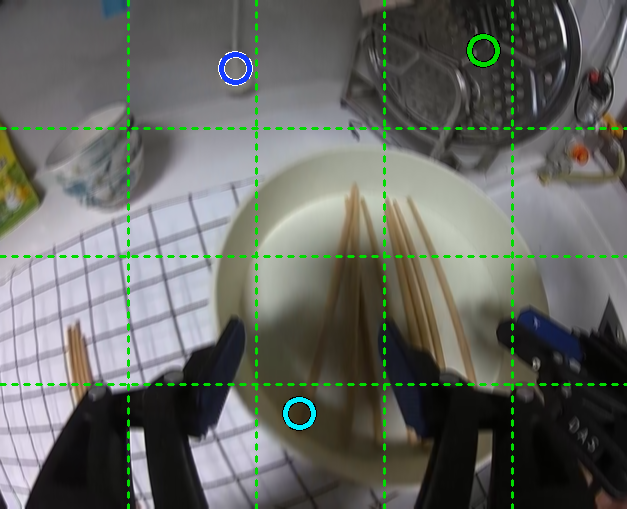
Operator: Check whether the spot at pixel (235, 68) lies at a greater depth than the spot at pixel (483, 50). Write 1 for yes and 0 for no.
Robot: 1
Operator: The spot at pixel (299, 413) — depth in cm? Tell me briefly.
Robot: Around 18.0 cm.
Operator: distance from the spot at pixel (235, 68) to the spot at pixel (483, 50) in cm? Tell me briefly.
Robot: approx 31.4 cm
